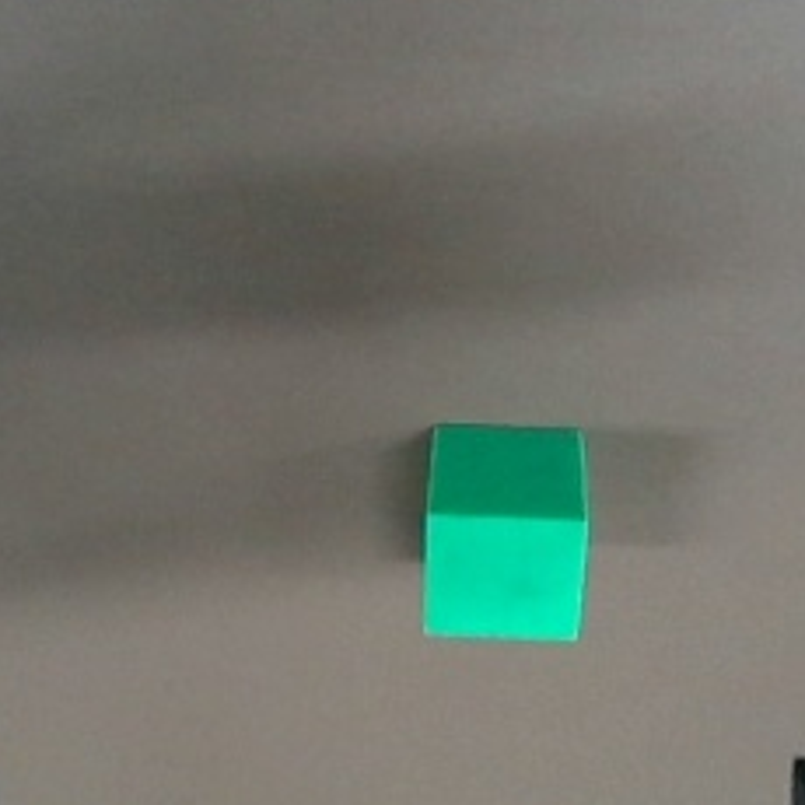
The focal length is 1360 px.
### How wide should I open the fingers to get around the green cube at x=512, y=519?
Around 4 cm.

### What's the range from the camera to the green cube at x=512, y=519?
Around 30 cm.

